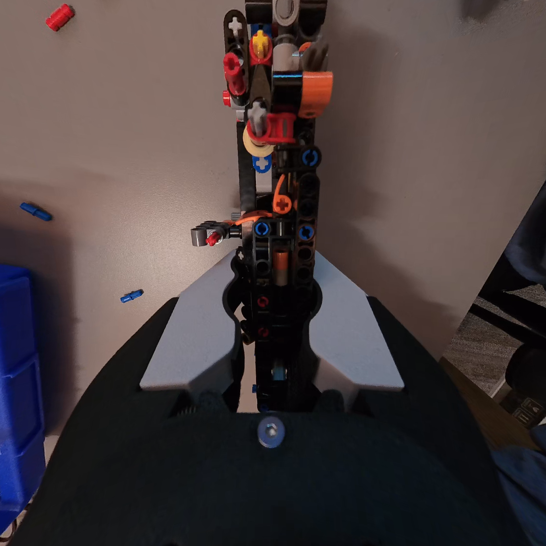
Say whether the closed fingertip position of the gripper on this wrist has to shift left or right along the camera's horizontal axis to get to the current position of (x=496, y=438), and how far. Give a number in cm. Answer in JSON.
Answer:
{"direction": "right", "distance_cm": 34.4}

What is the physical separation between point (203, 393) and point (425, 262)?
22.3cm

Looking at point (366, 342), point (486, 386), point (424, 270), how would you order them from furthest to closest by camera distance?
point (486, 386), point (424, 270), point (366, 342)

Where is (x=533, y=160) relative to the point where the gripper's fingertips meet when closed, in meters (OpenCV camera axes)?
(0.214, -0.077, 0.037)

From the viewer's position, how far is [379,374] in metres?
0.064

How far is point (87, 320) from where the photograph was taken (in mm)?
194

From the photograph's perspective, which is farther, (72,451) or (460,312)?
(460,312)

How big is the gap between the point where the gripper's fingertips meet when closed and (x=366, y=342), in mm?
92

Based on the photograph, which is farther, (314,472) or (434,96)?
(434,96)

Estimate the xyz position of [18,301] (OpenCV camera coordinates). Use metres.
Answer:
(-0.164, 0.018, 0.148)

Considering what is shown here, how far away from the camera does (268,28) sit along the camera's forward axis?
0.261ft

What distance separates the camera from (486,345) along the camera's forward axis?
1.351 metres

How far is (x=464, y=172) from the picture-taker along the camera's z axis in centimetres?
18.6

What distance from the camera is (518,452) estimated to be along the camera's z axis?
0.247 meters

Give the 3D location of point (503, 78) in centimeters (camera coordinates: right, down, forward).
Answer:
(16.6, -14.0, 16.5)

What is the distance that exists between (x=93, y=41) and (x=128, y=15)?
0.026m

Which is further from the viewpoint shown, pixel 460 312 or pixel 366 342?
pixel 460 312

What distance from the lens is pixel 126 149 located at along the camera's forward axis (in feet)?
0.508

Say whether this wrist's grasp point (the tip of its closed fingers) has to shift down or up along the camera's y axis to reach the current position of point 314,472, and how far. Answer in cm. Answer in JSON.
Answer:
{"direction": "down", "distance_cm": 5.3}

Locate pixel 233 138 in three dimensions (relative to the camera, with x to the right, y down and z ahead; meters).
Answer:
(-0.028, -0.094, 0.160)

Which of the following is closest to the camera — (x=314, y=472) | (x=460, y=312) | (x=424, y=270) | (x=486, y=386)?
(x=314, y=472)

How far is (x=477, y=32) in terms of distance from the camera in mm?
154

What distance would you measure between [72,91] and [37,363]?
0.188 meters

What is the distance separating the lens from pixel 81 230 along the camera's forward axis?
0.554 feet

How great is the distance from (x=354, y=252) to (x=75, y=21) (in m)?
0.233

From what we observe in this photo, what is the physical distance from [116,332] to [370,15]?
0.298 metres

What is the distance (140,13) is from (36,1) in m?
0.054
